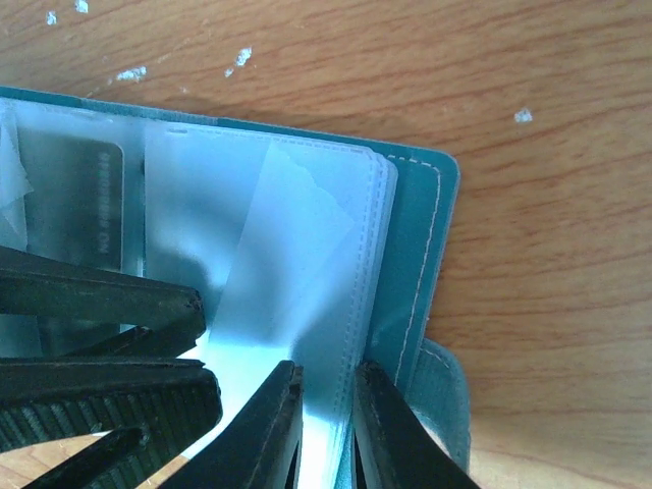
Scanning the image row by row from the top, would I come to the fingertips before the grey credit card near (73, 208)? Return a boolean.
false
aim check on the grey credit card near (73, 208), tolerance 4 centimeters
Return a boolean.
false
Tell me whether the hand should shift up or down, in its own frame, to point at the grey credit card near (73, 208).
up
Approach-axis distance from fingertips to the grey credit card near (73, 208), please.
approximately 3.2 centimeters
